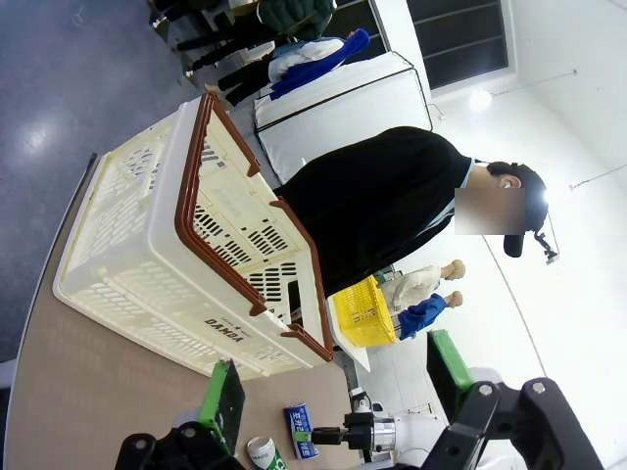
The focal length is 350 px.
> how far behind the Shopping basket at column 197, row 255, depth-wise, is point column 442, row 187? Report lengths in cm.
That's about 63 cm.
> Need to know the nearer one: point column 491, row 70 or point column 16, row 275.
Point column 16, row 275 is the nearer one.
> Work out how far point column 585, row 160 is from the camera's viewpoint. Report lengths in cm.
It's about 333 cm away.
